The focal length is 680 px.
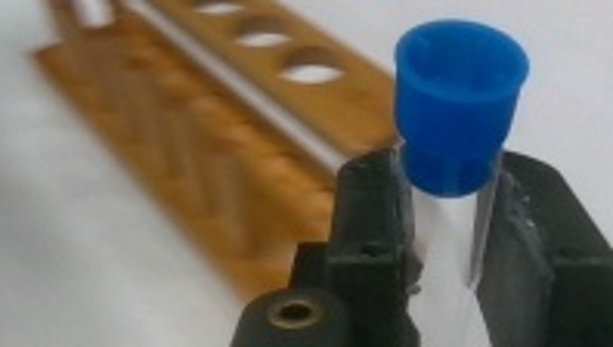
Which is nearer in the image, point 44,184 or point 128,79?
point 128,79

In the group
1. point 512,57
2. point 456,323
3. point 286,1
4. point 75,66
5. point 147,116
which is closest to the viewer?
point 512,57

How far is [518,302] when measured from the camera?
0.262 ft

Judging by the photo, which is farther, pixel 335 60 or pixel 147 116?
pixel 147 116

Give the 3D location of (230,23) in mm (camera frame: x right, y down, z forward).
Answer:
(-28, -57, 258)

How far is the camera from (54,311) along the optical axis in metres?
0.274

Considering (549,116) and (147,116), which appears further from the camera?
(549,116)

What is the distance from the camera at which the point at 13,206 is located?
0.319 metres

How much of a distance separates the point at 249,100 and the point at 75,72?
8.7cm

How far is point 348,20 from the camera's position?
416mm

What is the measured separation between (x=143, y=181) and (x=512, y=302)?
0.791 feet

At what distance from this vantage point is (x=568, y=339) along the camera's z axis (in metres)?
0.073

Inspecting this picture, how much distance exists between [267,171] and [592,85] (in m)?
0.188

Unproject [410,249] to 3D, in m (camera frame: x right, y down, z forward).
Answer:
(0.013, 0.009, 0.083)

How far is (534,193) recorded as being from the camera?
0.087m

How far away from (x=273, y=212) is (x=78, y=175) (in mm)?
106

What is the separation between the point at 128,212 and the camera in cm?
31.1

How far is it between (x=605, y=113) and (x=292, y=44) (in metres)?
0.186

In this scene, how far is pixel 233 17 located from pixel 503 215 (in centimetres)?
19.3

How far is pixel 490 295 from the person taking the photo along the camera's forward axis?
0.091 meters

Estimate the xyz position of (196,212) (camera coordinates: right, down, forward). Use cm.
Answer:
(-4.4, 1.6, 28.5)

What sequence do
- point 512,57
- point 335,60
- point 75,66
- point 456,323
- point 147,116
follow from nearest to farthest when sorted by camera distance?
point 512,57
point 456,323
point 335,60
point 147,116
point 75,66

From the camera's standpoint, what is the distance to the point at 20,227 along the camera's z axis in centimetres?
30.9
